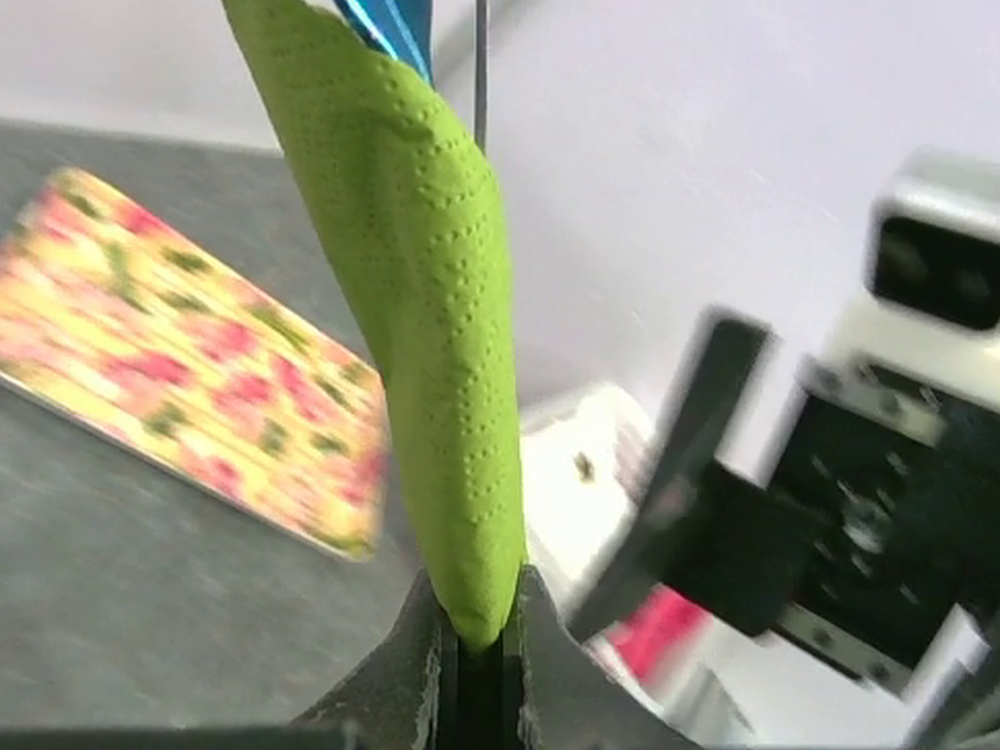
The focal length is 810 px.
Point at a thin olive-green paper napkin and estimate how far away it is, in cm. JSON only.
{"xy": [396, 186], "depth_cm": 8.9}
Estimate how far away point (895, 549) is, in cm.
25.4
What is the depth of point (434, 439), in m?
0.10
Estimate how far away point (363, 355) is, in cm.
75.4
